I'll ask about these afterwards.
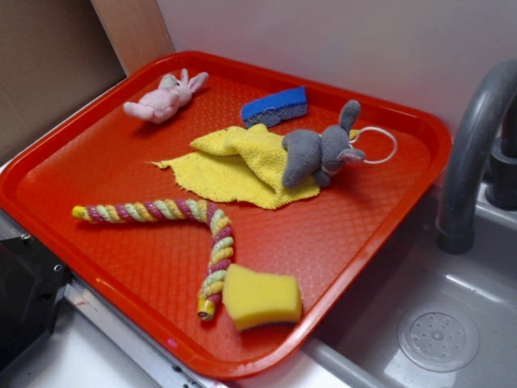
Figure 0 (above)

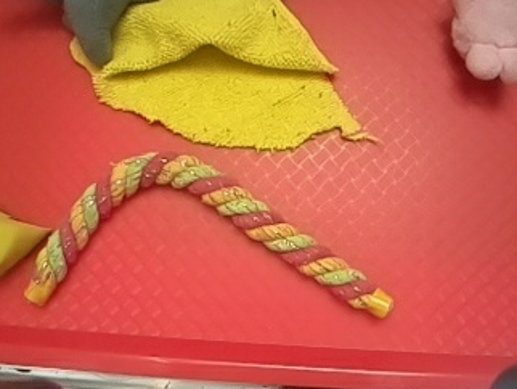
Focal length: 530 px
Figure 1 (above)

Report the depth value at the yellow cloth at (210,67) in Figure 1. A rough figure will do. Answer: 299 mm.
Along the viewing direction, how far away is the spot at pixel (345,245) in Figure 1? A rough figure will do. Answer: Close to 288 mm.
